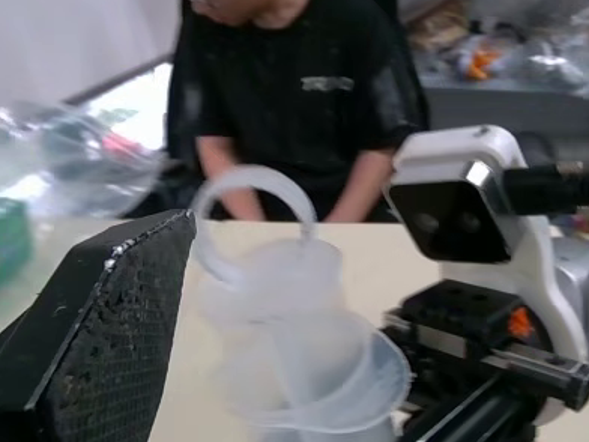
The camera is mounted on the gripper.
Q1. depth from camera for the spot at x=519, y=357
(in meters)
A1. 0.207 m

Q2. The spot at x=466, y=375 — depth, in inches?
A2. 8.4 in

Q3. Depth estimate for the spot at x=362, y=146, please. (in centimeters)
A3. 105.5 cm

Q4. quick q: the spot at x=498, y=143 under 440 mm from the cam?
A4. yes

